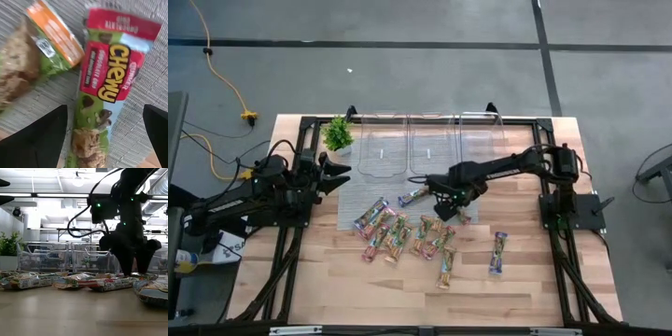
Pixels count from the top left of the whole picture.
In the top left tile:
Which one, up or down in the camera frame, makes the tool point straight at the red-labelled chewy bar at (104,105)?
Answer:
up
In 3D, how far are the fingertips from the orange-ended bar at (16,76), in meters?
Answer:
0.063 meters
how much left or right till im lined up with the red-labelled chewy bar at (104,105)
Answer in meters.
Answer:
0.003 meters left
